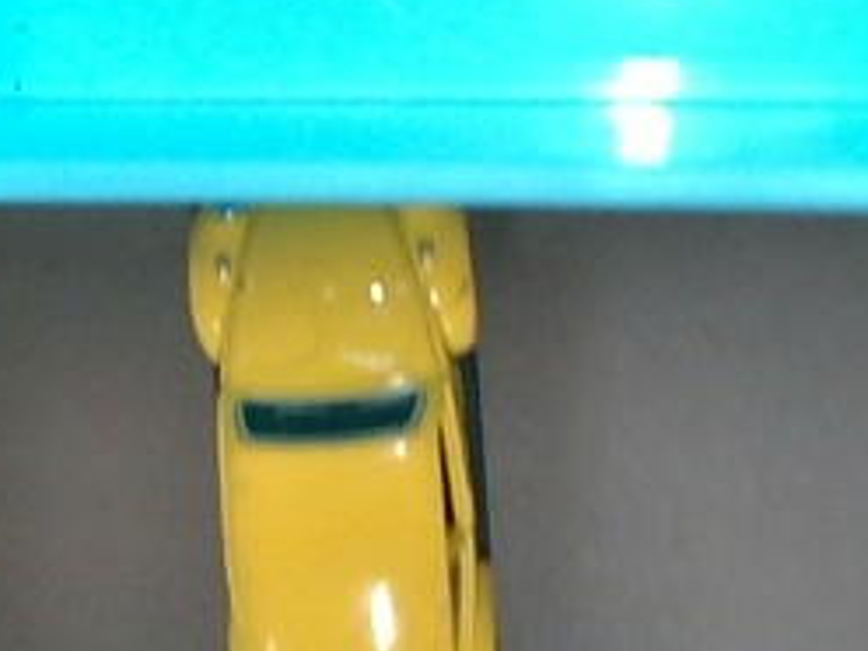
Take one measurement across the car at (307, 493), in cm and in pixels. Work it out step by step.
Actual size ~ 4.2 cm
Opposite edges: (217, 499), (476, 484)
Size in the image = sqrt((476 - 217)**2 + (499 - 484)**2) = 259 px
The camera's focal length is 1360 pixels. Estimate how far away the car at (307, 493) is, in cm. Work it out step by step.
Depth = focal length * actual size / size in the image = 1360 * 4.2 / 259 = 22.1 cm
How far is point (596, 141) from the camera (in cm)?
17.3
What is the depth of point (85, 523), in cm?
25.5
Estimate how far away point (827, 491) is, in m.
0.24
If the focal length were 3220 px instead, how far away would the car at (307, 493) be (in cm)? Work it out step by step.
Depth = focal length * actual size / size in the image = 3220 * 4.2 / 259 = 52.2 cm
